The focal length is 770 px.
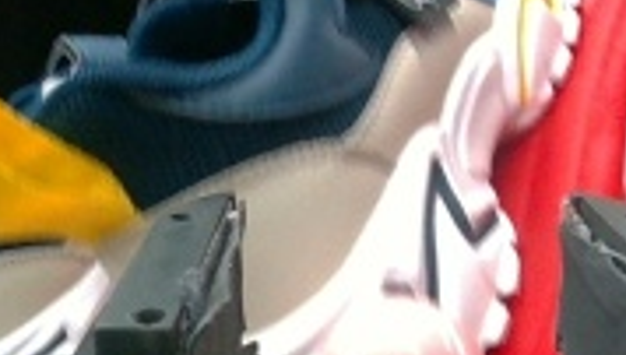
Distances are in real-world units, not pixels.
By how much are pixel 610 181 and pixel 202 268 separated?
120 millimetres

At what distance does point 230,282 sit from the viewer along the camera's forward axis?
0.278 ft

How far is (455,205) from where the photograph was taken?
0.545 feet

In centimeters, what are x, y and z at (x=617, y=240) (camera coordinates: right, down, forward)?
(3.6, 0.7, 8.8)

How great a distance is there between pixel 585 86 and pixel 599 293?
0.385 ft

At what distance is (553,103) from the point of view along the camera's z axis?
19.7 centimetres

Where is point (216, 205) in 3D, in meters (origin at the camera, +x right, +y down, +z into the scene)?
(-0.012, 0.004, 0.098)

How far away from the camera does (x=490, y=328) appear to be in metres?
0.149

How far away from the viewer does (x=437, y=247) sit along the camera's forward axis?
159 mm

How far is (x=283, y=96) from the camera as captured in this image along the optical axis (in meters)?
0.166

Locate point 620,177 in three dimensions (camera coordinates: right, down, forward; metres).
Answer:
(0.070, 0.000, 0.171)

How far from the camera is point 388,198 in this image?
0.168 m

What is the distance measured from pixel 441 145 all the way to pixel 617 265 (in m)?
0.093

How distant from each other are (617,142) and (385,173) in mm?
56

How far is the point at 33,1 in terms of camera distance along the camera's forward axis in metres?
1.304

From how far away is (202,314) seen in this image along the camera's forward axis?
0.076m
